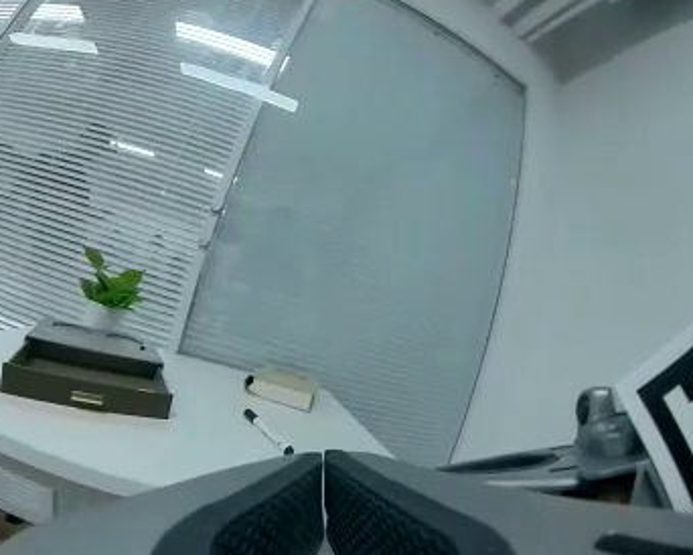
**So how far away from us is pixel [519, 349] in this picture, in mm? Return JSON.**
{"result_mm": 1187}

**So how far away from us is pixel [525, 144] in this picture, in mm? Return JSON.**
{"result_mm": 1337}

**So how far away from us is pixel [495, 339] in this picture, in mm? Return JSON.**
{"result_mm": 1171}

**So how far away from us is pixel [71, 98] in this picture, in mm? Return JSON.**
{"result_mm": 695}

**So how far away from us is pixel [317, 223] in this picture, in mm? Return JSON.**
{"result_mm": 961}

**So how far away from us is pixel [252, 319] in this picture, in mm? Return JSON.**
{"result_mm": 870}

